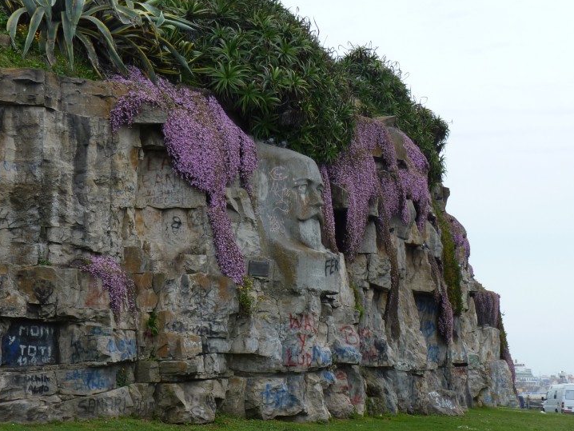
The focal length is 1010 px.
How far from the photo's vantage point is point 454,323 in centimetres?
3771

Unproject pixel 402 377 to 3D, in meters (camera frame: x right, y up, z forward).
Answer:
(3.55, -4.97, 31.00)

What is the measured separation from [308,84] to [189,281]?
7.41 m

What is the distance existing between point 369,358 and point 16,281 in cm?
1245

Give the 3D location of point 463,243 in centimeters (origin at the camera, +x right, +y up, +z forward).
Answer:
(794, -126, 4569)

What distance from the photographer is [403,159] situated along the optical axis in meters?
33.0

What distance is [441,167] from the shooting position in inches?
1571

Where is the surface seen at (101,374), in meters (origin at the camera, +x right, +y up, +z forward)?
(-3.81, -3.27, 20.64)

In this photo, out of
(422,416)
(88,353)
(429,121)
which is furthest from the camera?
(429,121)

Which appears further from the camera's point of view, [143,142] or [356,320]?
[356,320]

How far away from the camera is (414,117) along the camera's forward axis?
3741 centimetres

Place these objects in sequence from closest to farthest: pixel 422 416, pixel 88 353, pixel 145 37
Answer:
pixel 88 353, pixel 145 37, pixel 422 416

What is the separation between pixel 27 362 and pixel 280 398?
6.51 m

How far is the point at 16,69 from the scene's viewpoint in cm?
2049

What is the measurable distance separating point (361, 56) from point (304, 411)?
17.7m

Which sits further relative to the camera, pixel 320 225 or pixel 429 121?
pixel 429 121

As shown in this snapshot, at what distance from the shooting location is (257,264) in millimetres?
24012

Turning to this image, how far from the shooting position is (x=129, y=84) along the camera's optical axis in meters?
22.6

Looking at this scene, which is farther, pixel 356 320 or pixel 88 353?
pixel 356 320

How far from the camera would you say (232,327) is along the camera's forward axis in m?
23.0

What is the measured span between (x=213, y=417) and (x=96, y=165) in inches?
236

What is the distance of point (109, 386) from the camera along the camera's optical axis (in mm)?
20739

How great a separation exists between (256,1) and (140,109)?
7407 millimetres
